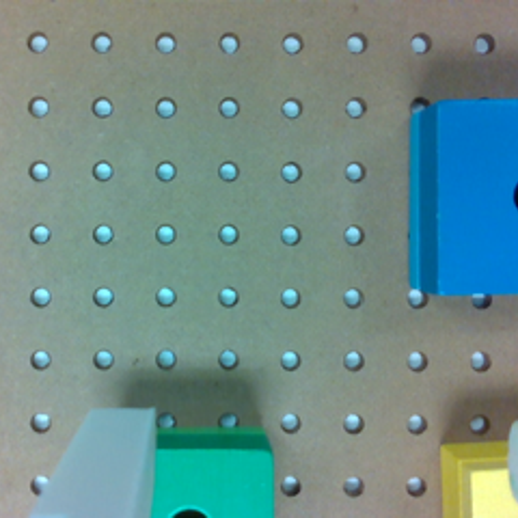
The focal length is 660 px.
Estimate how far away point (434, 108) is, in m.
0.236
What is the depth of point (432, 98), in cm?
26.0
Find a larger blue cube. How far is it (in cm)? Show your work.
Pixel: (473, 195)
Edges: (470, 100), (470, 294)
Span in the image = 294 - 100 = 194 px
Real span ≈ 6.8 cm
Depth = focal length × real span / span in the image = 660 × 6.8 / 194 = 23.1 cm
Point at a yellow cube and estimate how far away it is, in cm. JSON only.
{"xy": [478, 480], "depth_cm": 3.0}
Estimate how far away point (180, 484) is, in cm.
23.6
